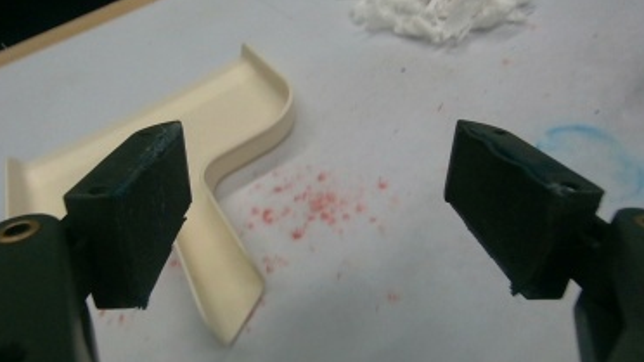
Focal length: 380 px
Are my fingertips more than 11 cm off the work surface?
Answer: No
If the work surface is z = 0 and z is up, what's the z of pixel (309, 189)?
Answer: 0.0 cm
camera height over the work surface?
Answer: 16.0 cm
